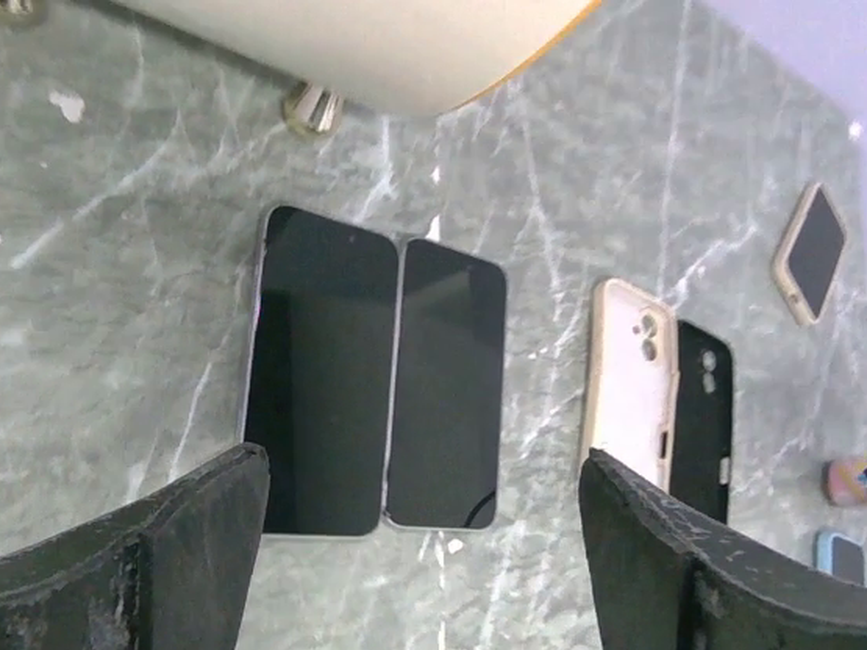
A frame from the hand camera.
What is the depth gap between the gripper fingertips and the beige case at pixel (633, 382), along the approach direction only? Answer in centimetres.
20.3 cm

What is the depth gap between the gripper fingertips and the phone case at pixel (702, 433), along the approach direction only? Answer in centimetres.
20.0 cm

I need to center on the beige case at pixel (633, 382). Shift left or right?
right

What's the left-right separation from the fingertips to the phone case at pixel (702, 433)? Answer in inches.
7.4 in right

